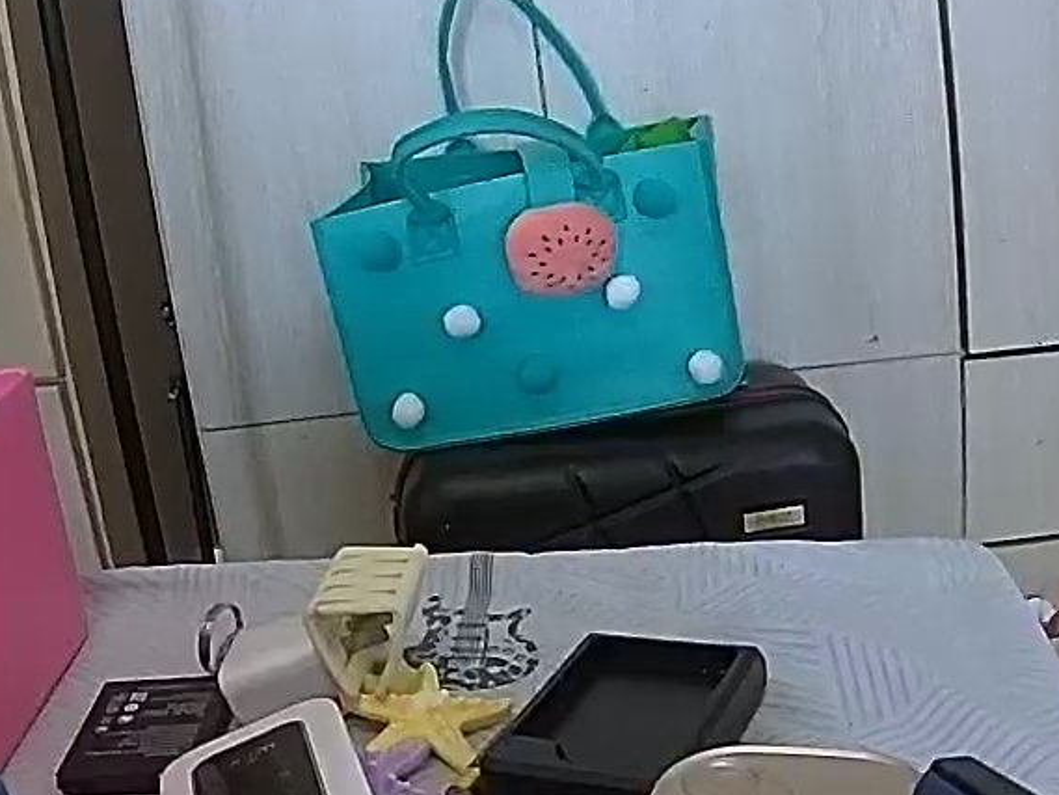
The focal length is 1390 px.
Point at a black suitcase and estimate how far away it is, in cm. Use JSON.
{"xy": [631, 477], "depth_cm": 103.4}
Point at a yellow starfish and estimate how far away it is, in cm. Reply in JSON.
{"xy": [427, 719], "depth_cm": 43.1}
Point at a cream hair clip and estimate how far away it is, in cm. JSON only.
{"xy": [371, 598], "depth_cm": 43.5}
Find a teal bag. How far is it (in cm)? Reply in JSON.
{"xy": [529, 291], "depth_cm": 102.9}
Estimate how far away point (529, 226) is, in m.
1.002
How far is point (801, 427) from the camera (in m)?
1.052
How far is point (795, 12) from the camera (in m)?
1.131
